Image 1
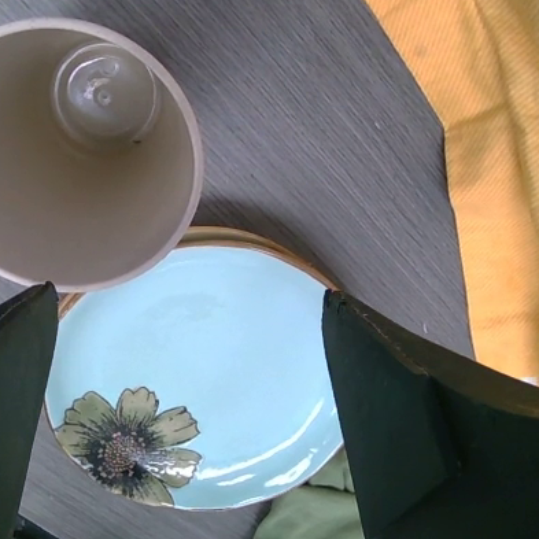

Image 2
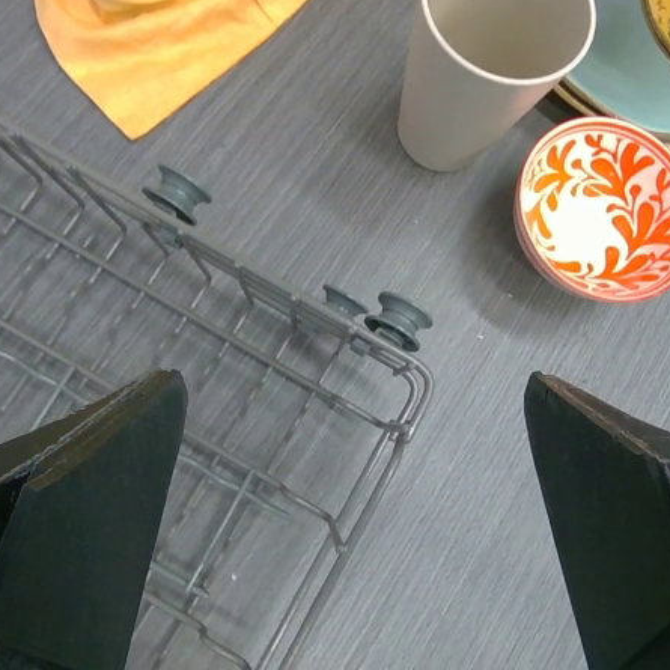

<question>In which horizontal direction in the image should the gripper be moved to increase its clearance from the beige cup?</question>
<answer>Left</answer>
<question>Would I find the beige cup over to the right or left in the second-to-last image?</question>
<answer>Left</answer>
